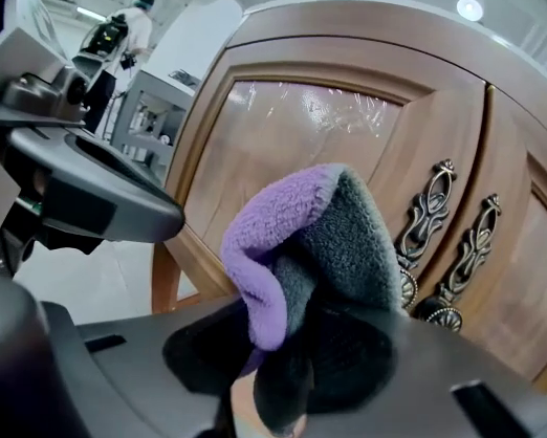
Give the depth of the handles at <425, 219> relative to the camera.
Close to 60 mm.
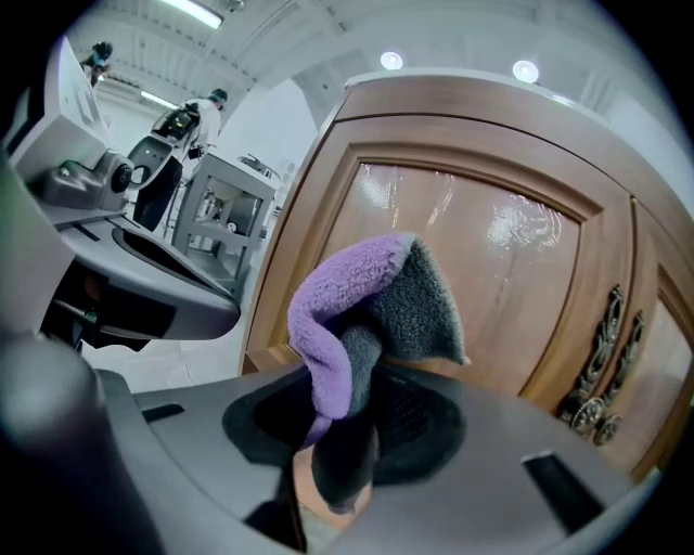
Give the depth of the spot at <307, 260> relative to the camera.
Close to 135 mm.
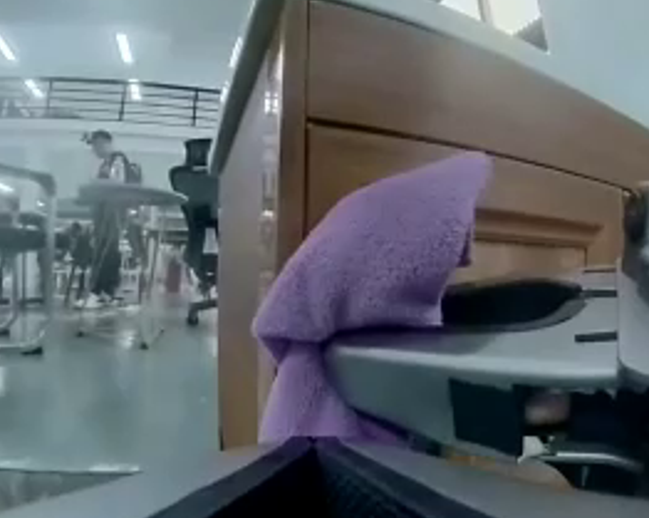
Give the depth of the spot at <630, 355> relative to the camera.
Close to 71 mm.
